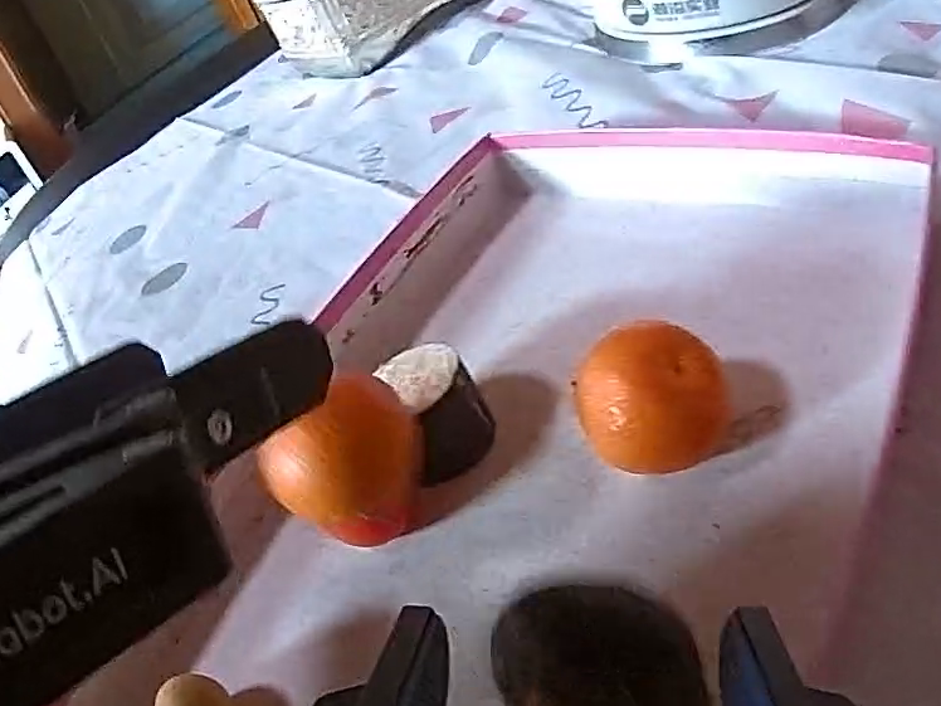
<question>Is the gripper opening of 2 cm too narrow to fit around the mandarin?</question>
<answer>Yes</answer>
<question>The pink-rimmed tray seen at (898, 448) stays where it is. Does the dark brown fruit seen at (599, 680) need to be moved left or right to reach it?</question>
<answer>Right</answer>
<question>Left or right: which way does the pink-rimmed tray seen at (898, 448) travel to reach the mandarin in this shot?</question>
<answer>Left</answer>
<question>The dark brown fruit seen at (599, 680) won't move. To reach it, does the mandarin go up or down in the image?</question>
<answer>Down</answer>
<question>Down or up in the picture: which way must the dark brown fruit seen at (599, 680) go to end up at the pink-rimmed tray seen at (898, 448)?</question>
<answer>Up</answer>
